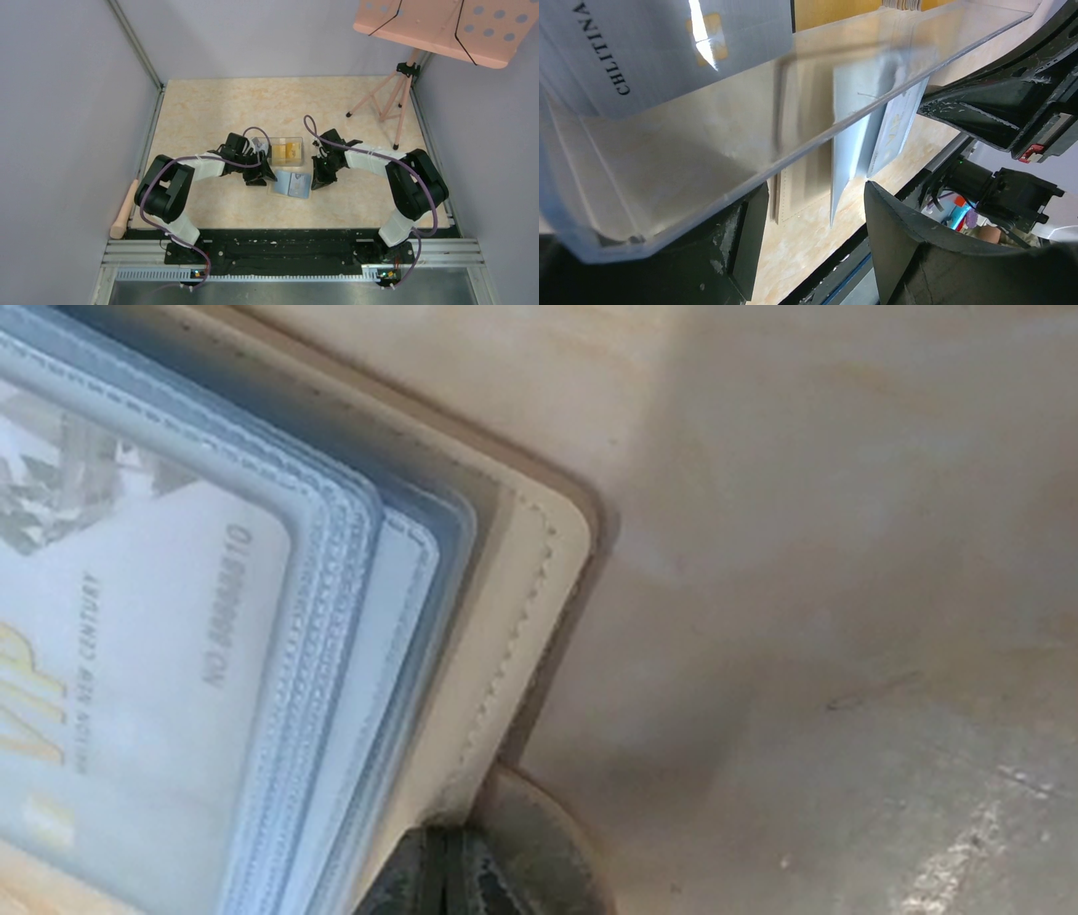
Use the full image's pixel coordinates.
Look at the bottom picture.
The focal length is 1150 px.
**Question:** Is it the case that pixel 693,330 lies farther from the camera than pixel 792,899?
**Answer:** No

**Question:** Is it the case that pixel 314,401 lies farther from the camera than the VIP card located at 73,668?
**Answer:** No

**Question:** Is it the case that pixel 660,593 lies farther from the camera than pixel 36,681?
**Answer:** No

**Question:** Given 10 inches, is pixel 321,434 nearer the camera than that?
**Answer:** Yes

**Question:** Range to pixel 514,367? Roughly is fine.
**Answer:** Pixel 514,367 sits about 4 inches away.

